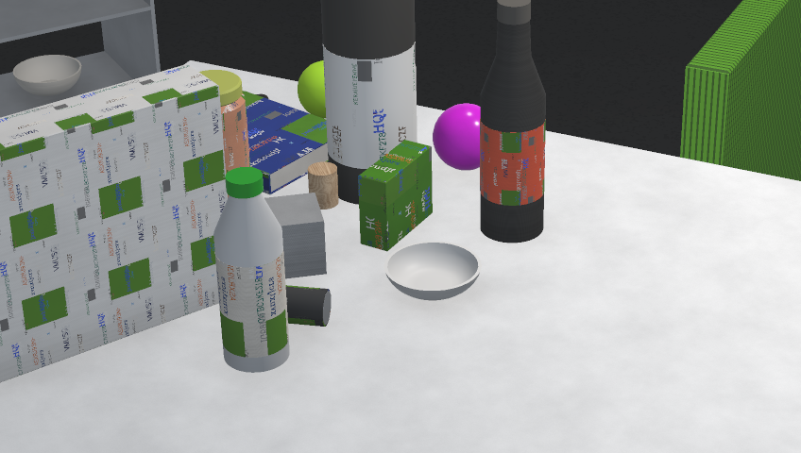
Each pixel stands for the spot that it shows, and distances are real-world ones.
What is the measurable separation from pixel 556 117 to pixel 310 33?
2.252ft

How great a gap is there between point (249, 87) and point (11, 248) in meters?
0.585

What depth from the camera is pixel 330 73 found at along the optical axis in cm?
172.0

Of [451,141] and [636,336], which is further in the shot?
[451,141]

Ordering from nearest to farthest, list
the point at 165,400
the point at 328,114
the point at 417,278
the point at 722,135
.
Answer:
1. the point at 165,400
2. the point at 417,278
3. the point at 328,114
4. the point at 722,135

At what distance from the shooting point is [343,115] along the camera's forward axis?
172.8 cm

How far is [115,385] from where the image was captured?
150.8 centimetres

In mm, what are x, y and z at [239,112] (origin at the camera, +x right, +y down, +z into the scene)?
(-151, -107, 1708)

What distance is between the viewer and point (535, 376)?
59.34 inches

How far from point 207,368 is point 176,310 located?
3.37 inches

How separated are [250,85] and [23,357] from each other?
22.85 inches

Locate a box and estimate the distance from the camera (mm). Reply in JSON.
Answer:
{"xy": [395, 194], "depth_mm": 1675}

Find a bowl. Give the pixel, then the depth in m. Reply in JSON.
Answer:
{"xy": [433, 269], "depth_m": 1.651}

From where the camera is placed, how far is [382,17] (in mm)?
1672

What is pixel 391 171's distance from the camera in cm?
167.2

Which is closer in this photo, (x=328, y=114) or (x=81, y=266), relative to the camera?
(x=81, y=266)

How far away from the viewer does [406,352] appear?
1.542 metres

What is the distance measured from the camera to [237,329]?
1.502 meters

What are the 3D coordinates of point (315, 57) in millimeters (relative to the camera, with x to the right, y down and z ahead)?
(-184, -370, 3971)
